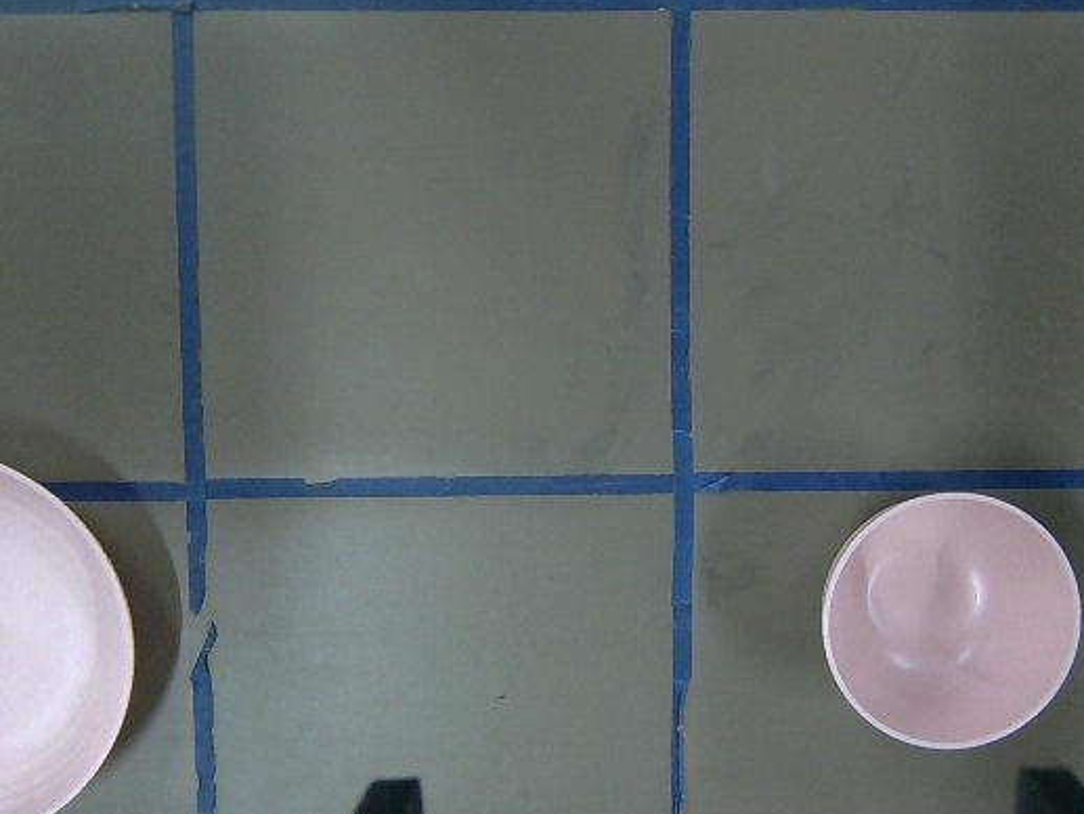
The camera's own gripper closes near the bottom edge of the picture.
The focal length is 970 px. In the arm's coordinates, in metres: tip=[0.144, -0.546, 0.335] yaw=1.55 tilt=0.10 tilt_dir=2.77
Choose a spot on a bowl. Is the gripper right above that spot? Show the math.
Bowl: pixel (952, 594)
Spot straight below the gripper: (648, 555)
Offset right in the image ~ 0.155 m
Offset up in the image ~ -0.023 m
Image right, in the arm's axes = (cos(yaw), sin(yaw)) = (cos(1.55), sin(1.55)) = (0.021, 1.000)
Image up, in the arm's axes = (-sin(yaw), cos(yaw)) = (-1.000, 0.021)
Move = offset right * image right + offset up * image up = 0.155 * (0.021, 1.000) + (-0.023) * (-1.000, 0.021) = (0.026, 0.155) m
New position = tip + move = (0.144, -0.546) + (0.026, 0.155) = (0.170, -0.391) m
Distance to move = sqrt(0.026**2 + 0.155**2) = 0.157 m
Lined up (within 0.02 m)? 0.157 >= 0.02, so no
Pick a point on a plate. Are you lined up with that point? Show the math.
Plate: pixel (47, 611)
Spot straight below the gripper: (648, 555)
Offset right in the image ~ -0.299 m
Offset up in the image ~ -0.020 m
Image right, in the arm's axes = (cos(yaw), sin(yaw)) = (cos(1.55), sin(1.55)) = (0.021, 1.000)
Image up, in the arm's axes = (-sin(yaw), cos(yaw)) = (-1.000, 0.021)
Move = offset right * image right + offset up * image up = -0.299 * (0.021, 1.000) + (-0.020) * (-1.000, 0.021) = (0.014, -0.299) m
New position = tip + move = (0.144, -0.546) + (0.014, -0.299) = (0.158, -0.845) m
Distance to move = sqrt(0.014**2 + (-0.299)**2) = 0.299 m
Lined up (within 0.02 m)? 0.299 >= 0.02, so no
